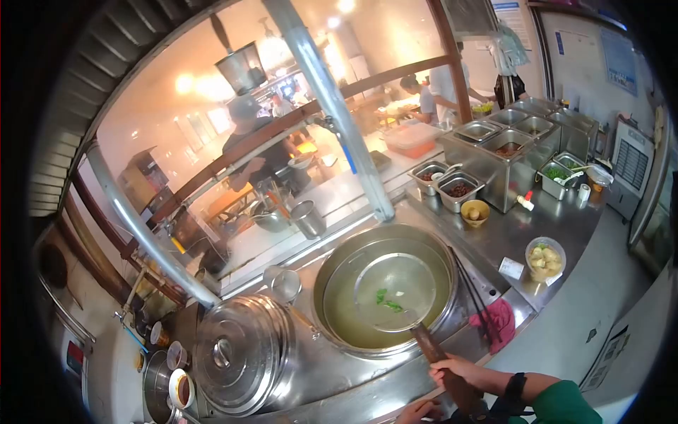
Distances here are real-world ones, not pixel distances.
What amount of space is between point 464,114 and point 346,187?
93.9 centimetres

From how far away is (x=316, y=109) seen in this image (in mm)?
779

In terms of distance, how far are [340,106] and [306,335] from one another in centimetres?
81.2

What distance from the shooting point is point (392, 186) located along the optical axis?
113.1cm

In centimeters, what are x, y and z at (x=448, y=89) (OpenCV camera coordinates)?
(78.7, -113.3, 150.5)

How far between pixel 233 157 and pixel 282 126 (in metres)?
0.235

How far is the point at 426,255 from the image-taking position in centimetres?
74.9

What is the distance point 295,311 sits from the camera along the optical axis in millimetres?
769

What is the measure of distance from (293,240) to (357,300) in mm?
595

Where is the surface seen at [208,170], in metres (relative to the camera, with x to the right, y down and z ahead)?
(-0.613, -0.208, 0.722)

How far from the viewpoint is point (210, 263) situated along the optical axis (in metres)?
1.024

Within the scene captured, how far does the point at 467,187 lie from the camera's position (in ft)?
2.752

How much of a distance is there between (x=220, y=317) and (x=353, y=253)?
2.162 ft

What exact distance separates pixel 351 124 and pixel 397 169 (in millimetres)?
530

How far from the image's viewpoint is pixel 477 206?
28.89 inches

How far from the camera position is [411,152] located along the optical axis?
1.195m

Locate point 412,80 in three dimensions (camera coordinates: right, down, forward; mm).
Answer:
(669, -1709, 2186)

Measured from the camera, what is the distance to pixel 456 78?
977mm
